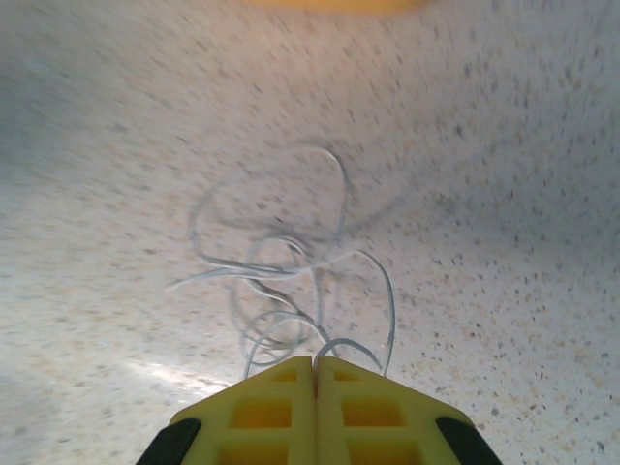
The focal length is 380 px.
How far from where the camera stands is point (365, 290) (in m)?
0.200

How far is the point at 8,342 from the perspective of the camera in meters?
0.229

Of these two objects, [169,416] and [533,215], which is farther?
[169,416]

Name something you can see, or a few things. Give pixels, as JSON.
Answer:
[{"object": "thin white cable", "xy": [291, 260]}]

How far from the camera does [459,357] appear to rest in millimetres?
193

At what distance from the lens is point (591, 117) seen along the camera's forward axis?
185mm

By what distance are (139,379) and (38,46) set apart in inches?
8.28

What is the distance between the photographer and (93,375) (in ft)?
0.725

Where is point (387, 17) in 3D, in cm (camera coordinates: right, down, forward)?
(4.0, -11.6, 20.0)

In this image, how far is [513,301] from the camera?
189 millimetres

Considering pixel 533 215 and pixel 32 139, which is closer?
pixel 533 215

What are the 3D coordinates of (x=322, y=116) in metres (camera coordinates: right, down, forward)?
(0.006, -0.064, 0.204)

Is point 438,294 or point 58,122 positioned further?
point 58,122

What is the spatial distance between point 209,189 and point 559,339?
198mm

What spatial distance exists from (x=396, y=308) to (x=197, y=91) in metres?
0.163

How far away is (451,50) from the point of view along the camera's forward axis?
7.67 inches

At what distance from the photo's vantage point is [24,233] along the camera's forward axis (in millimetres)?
229

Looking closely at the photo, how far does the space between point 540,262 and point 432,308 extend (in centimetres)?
5.8
